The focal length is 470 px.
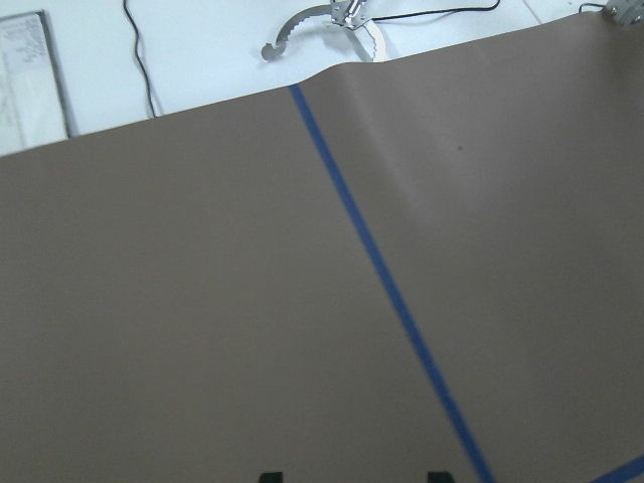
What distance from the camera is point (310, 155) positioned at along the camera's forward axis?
436 mm

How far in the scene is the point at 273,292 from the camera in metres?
0.383

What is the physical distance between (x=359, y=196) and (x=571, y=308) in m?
0.198

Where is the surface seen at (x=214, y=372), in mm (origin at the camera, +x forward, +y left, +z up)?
(357, 82, -98)

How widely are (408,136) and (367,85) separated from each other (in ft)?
0.234

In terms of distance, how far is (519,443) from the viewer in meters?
0.340

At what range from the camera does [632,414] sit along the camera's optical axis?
349 millimetres

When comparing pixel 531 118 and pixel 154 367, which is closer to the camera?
pixel 154 367

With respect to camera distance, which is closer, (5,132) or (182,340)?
(182,340)

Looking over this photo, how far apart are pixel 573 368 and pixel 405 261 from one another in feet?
0.501

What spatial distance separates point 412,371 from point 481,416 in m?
0.059

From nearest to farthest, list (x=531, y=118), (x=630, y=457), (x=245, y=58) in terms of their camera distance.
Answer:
(x=630, y=457)
(x=531, y=118)
(x=245, y=58)

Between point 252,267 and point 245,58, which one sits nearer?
point 252,267

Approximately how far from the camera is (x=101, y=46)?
50.7 cm

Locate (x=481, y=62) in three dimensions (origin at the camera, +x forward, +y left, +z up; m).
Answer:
(0.484, -0.165, 0.188)

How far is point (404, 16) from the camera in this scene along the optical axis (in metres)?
0.570

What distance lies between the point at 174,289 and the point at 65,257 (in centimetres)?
9.8

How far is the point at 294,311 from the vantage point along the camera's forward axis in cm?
37.7

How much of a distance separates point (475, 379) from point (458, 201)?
154 mm

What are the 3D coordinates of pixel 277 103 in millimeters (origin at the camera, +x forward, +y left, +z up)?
(459, 44, 138)

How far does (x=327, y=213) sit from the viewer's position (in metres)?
0.412

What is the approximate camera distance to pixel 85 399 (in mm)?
348

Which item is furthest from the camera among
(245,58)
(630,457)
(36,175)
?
(245,58)
